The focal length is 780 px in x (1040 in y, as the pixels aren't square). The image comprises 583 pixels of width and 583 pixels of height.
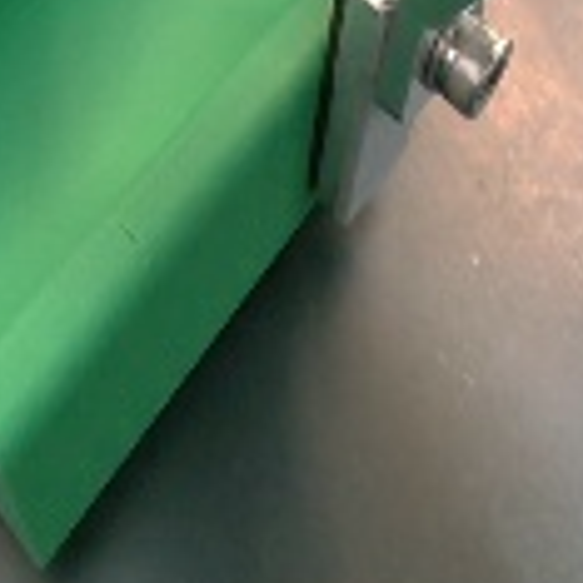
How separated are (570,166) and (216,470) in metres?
0.085

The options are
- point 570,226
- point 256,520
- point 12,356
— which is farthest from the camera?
point 570,226

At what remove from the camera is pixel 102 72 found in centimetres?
13.8

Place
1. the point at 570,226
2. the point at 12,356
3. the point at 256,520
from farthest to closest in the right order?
the point at 570,226 > the point at 256,520 > the point at 12,356

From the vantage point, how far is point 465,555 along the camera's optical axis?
12.9cm

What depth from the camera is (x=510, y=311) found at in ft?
0.483

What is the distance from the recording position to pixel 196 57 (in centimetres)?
14.4

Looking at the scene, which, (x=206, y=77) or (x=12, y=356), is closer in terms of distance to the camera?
(x=12, y=356)

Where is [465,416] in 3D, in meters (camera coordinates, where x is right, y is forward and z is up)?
(0.029, 0.138, -0.015)

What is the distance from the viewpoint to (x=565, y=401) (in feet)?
0.464

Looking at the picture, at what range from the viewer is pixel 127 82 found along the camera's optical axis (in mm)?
139

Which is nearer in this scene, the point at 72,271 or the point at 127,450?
the point at 72,271

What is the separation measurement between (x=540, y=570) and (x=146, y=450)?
63mm

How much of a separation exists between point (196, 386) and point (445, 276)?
49mm

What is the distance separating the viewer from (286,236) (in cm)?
14.7

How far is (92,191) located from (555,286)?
85 mm

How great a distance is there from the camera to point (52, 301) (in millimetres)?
105

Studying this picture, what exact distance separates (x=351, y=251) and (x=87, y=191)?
50mm

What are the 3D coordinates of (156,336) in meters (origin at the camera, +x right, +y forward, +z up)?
(-0.021, 0.120, -0.005)

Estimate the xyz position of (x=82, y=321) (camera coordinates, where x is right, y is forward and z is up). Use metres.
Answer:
(-0.029, 0.105, -0.003)

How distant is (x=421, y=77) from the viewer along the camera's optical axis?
12.4cm

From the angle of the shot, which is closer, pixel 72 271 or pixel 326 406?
pixel 72 271

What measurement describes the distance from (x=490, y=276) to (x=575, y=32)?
55 mm
